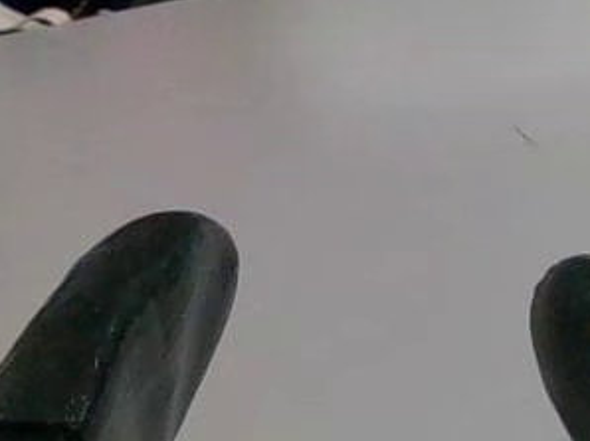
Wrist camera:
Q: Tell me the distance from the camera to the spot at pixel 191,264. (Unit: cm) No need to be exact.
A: ~9 centimeters
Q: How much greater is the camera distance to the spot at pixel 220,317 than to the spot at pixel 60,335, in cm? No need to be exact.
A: ~4 centimeters
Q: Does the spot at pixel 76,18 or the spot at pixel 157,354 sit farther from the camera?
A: The spot at pixel 76,18
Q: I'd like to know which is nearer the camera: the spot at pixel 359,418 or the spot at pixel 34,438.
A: The spot at pixel 34,438
